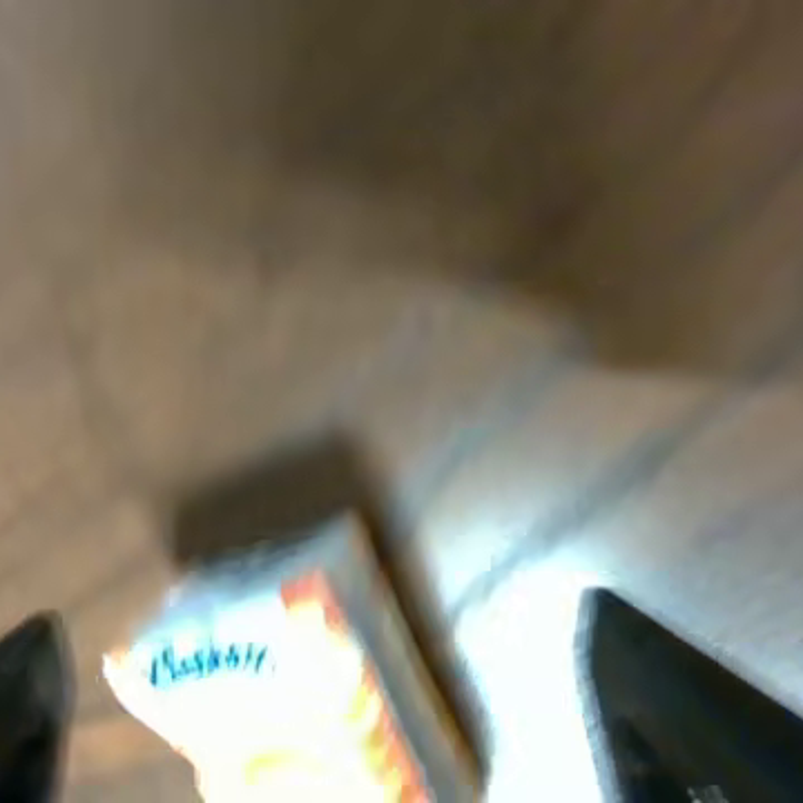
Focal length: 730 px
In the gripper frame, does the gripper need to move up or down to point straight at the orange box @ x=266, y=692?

down

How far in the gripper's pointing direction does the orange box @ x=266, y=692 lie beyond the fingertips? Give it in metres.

0.023m

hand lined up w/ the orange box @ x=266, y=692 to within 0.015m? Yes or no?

no

